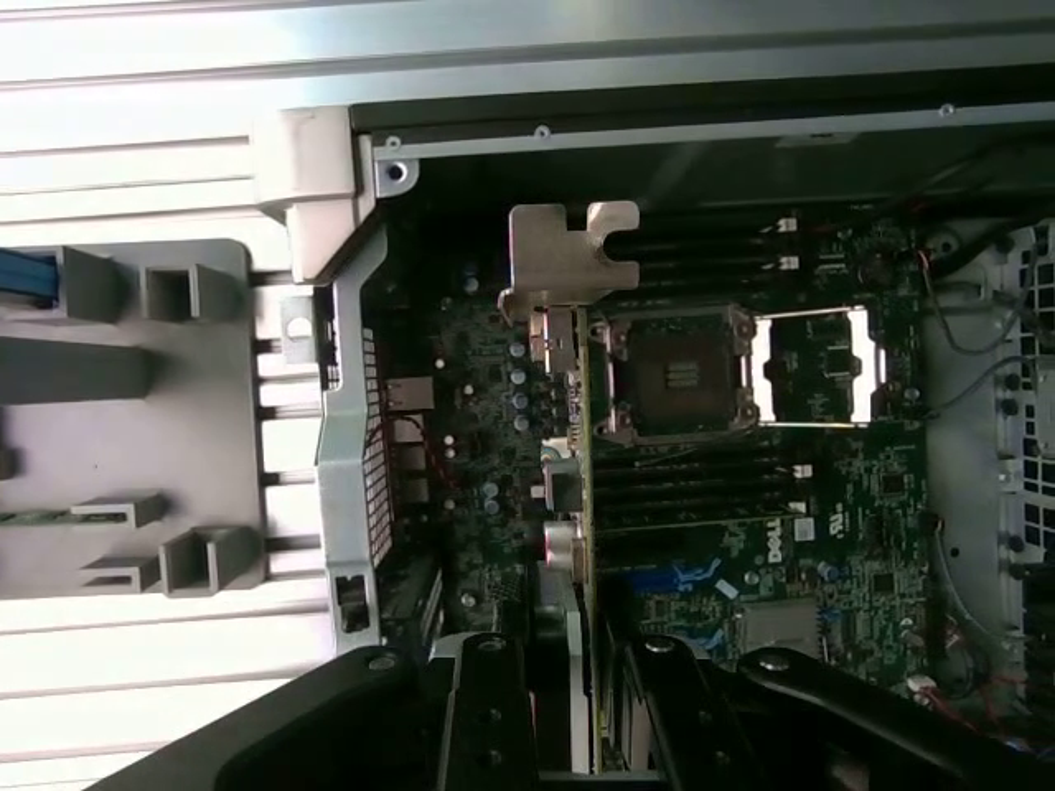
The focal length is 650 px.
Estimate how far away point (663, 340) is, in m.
0.37
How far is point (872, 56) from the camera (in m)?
0.38
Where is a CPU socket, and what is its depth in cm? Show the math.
Position in the image: (679, 363)
Opposite edges: (605, 378), (748, 372)
Size in pixels = sqrt((748 - 605)**2 + (378 - 372)**2) = 143 px
Real size ~ 8.1 cm
Depth = focal length * real size / size in pixels = 650 * 8.1 / 143 = 36.8 cm
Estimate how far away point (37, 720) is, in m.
0.39
